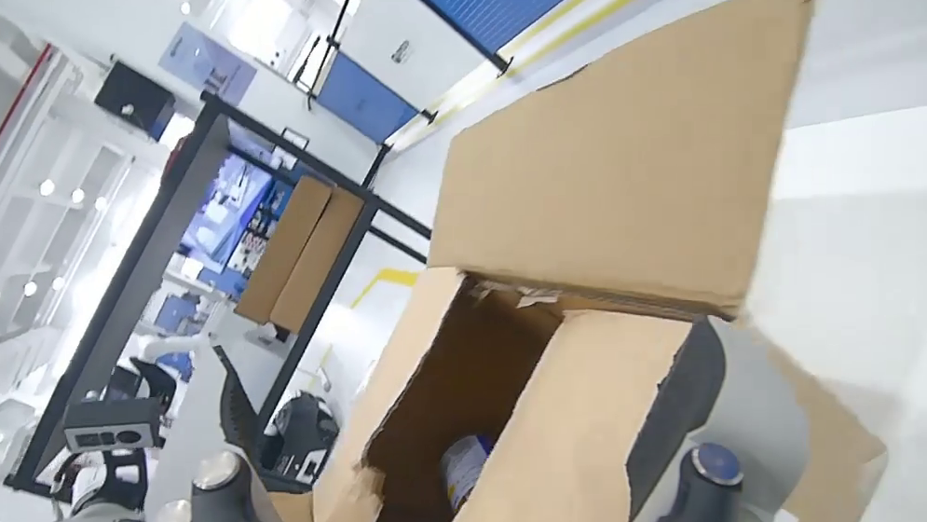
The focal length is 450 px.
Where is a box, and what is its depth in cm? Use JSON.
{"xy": [320, 216], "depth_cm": 85.1}
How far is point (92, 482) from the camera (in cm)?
35.8
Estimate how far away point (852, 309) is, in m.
0.269
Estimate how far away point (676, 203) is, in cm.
18.8
